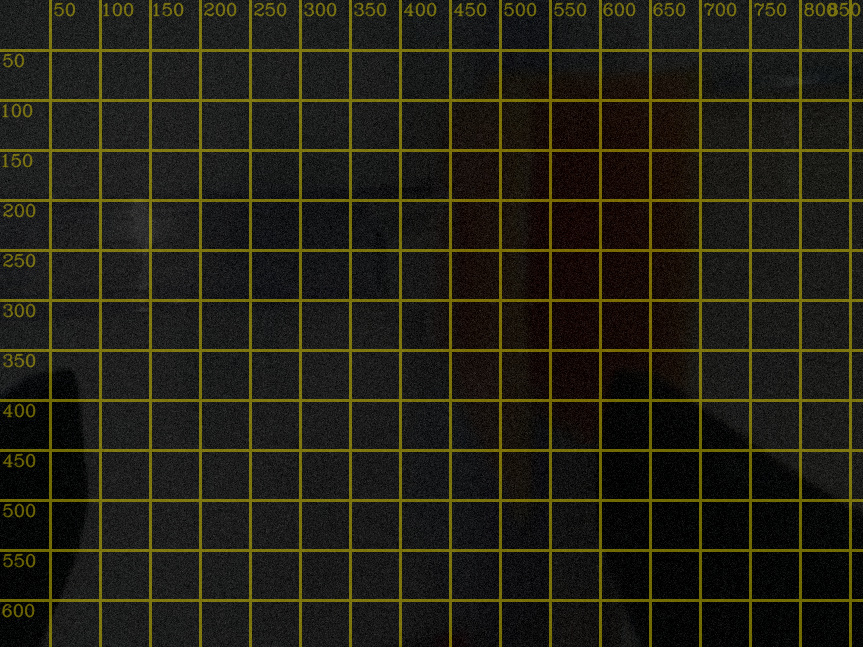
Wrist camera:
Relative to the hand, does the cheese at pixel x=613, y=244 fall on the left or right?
Right for the cheese at pixel x=613, y=244.
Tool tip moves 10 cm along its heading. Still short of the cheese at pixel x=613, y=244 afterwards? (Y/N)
N.
